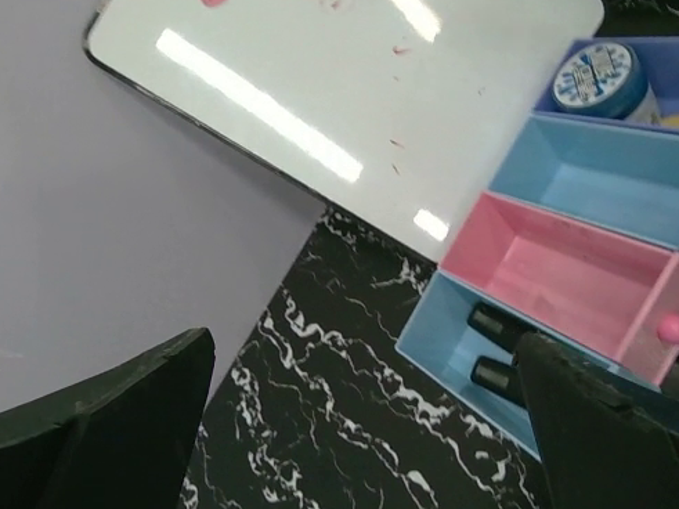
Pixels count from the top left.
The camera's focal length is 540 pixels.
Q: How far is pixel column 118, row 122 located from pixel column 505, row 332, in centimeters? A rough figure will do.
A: 43 cm
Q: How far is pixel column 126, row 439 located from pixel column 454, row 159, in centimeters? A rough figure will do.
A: 43 cm
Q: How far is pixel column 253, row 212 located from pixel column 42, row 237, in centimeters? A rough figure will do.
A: 23 cm
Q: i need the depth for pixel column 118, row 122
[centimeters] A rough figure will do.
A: 57 cm
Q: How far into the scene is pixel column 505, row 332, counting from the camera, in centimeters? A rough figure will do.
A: 43 cm
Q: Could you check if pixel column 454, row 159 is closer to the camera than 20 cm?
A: no
